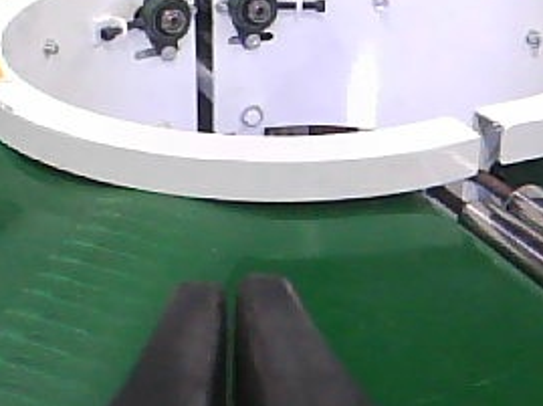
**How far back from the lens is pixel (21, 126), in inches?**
Roughly 28.7 inches.

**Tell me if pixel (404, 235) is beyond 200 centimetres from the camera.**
nope

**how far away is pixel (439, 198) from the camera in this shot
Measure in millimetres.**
Maybe 711 millimetres.

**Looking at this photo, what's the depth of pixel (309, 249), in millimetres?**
It's 644 millimetres away.

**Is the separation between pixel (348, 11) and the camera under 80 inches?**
yep

